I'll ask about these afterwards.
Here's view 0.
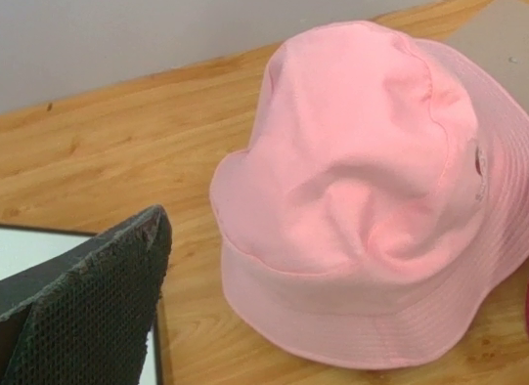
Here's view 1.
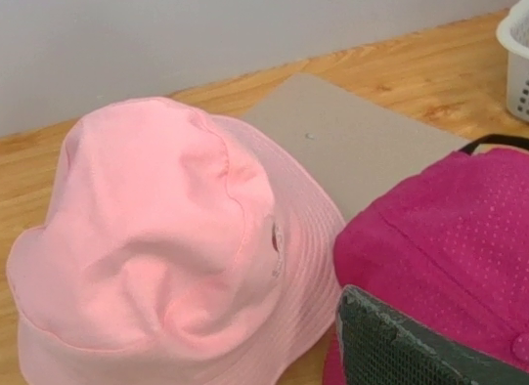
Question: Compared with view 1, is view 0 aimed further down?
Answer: yes

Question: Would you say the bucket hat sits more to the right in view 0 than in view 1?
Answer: yes

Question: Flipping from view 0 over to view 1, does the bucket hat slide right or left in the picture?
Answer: left

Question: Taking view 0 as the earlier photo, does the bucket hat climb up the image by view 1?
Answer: no

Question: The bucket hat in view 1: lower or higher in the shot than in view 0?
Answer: lower

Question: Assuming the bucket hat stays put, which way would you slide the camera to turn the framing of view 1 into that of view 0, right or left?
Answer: left

